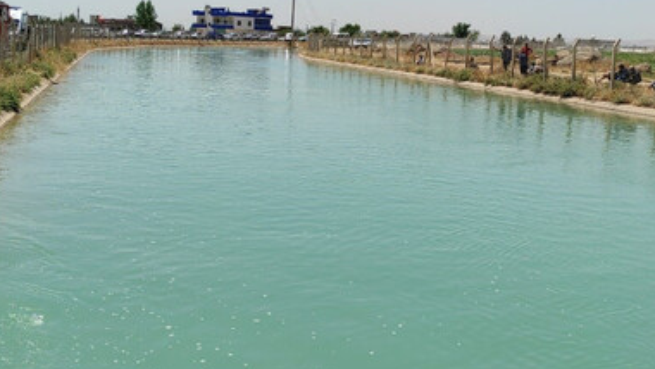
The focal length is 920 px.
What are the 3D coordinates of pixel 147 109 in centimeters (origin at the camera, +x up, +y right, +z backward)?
(213, -512, -2584)

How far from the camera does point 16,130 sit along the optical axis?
19986 mm

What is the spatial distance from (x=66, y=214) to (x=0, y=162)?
4520 mm

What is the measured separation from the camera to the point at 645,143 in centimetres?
2260

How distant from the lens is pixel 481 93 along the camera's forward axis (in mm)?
38312

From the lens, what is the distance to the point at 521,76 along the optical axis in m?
39.9

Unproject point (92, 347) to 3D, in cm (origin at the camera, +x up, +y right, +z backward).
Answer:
(-127, -184, -721)

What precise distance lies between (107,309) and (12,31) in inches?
1081

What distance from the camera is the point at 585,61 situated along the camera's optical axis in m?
56.1

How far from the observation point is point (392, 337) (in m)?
7.86

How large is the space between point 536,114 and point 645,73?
16.7 meters

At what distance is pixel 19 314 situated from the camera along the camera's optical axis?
7.79m

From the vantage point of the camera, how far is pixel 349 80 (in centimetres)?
4592

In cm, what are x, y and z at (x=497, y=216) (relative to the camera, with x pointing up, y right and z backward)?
(-43, 234, -1288)

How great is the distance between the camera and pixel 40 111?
24.2m
